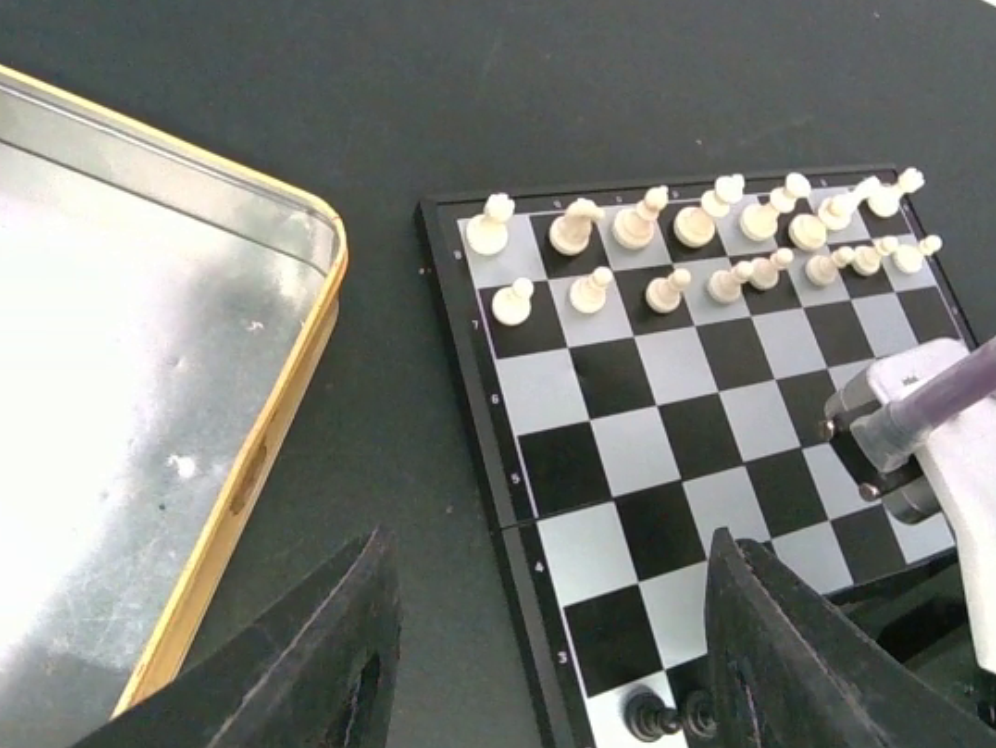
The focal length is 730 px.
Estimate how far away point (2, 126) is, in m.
0.262
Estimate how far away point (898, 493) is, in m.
0.187
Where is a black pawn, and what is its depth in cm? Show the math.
Location: (650, 719)
Endpoints: (626, 724), (671, 708)
Size in the image = sqrt((671 - 626)**2 + (724 - 708)**2) = 48 px
True size ~ 1.7 cm
Depth = focal length * true size / size in the image = 730 * 1.7 / 48 = 25.9 cm
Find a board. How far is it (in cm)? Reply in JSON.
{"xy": [634, 430], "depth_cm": 29.7}
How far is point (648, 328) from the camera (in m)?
0.317
